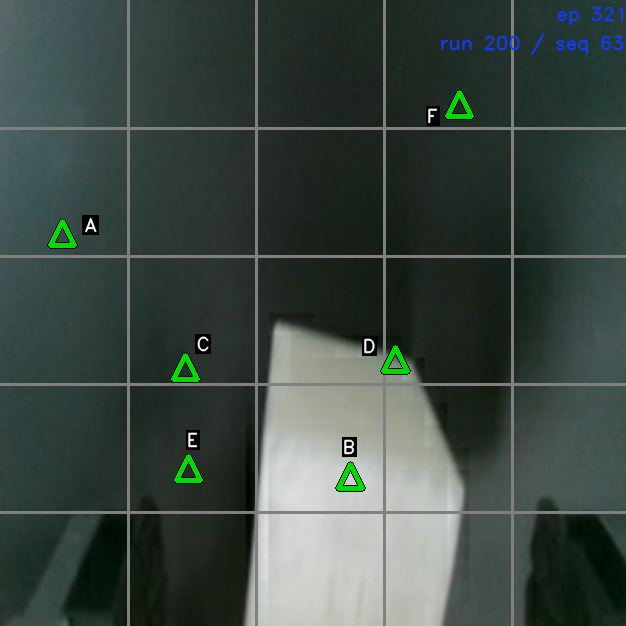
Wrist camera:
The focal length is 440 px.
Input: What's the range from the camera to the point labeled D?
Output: 0.094m
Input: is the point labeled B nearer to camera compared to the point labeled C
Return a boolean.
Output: true
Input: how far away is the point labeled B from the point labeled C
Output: 0.042m
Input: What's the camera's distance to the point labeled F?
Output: 0.088m
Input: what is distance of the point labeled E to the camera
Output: 0.094m
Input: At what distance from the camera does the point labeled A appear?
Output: 0.086m
